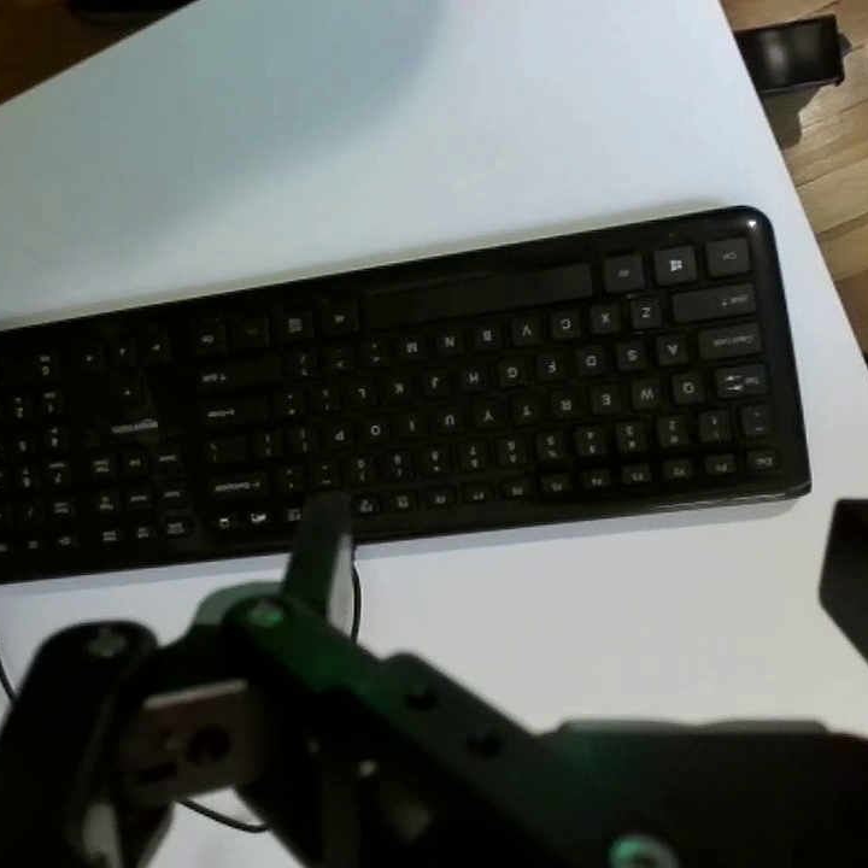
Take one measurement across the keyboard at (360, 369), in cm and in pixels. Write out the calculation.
Physical size ≈ 13.5 cm
Edge pixels: (350, 273), (380, 539)
Size in pixels = √((380 − 350)² + (539 − 273)²) = 268 px
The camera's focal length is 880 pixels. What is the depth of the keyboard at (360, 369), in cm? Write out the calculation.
Depth = focal length × physical size ÷ size in pixels = 880 × 13.5 ÷ 268 = 44.3 cm
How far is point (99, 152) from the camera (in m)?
0.481
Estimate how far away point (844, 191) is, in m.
1.091
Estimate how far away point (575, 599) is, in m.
0.445
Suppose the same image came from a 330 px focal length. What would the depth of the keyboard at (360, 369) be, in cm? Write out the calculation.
Depth = focal length × physical size ÷ size in pixels = 330 × 13.5 ÷ 268 = 16.6 cm
